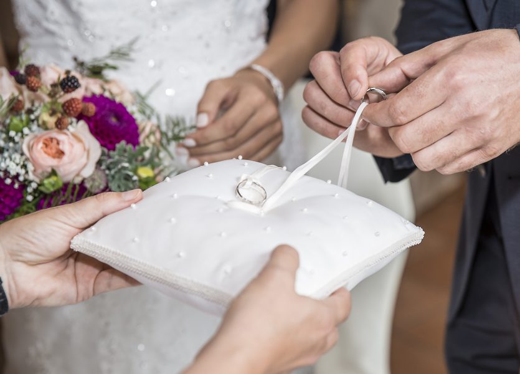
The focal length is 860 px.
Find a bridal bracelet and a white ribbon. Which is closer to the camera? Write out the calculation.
Bridal bracelet: at (271, 80), depth ≈ 82.1 cm
White ribbon: at (317, 159), depth ≈ 60.2 cm
Compare the depths: 60.2 < 82.1
Closer: white ribbon
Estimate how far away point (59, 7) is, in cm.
80.2
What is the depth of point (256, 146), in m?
0.79
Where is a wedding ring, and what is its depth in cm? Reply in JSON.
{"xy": [251, 192], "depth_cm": 58.0}
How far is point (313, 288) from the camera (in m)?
0.52
